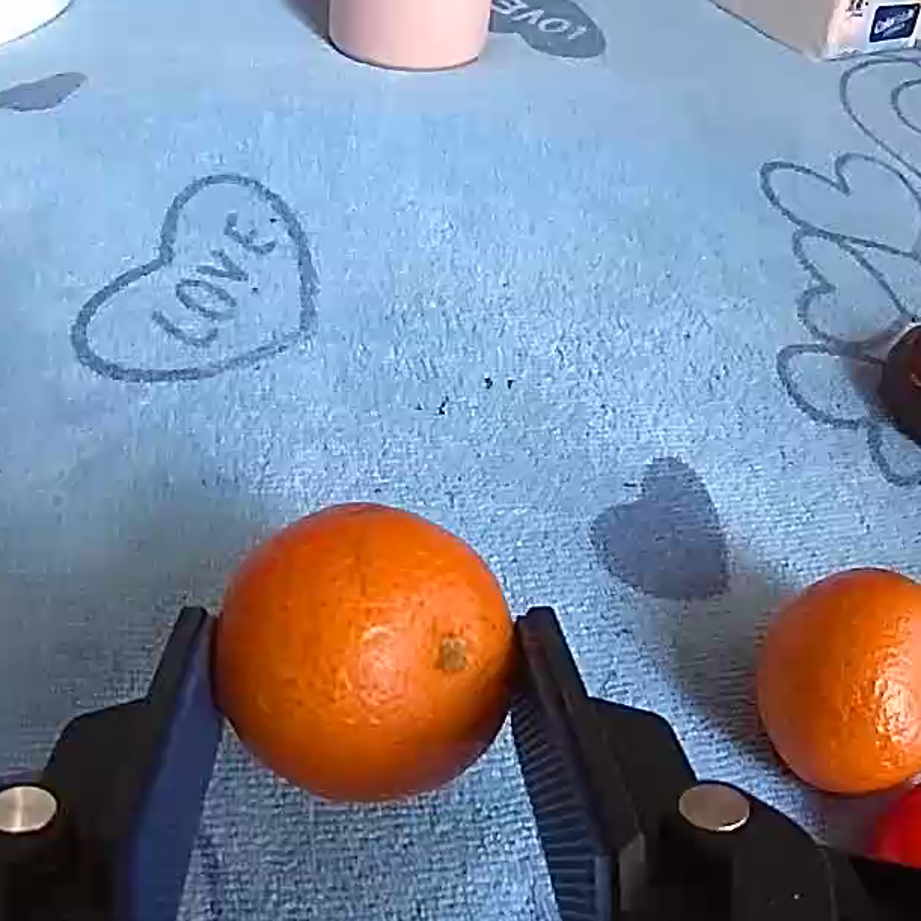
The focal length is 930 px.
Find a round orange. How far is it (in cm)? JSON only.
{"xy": [361, 653], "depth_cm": 10.1}
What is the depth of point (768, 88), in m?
0.347
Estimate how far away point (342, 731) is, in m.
0.100
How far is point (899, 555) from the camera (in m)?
0.179
